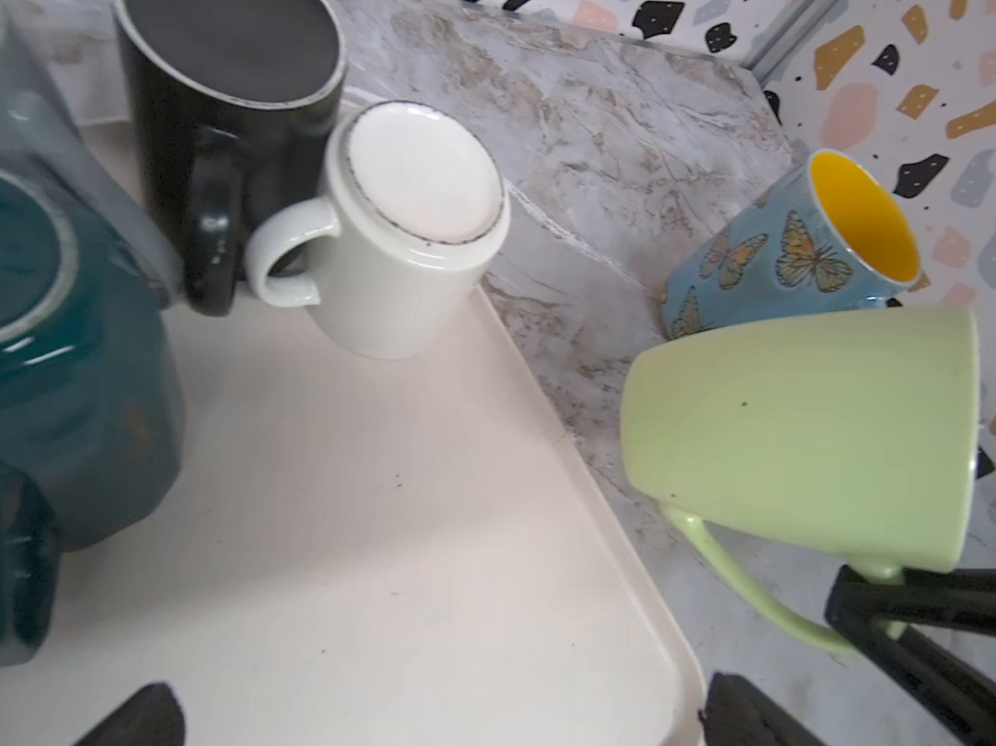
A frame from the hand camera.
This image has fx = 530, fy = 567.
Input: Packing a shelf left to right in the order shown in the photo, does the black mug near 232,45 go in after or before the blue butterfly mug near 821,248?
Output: Before
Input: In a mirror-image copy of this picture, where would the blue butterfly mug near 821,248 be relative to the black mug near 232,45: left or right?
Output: Left
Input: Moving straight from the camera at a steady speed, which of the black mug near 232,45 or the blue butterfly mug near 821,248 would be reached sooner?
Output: The black mug
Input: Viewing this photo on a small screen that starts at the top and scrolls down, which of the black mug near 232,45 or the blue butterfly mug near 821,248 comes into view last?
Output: The blue butterfly mug
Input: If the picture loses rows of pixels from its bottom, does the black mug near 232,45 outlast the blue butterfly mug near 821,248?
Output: Yes
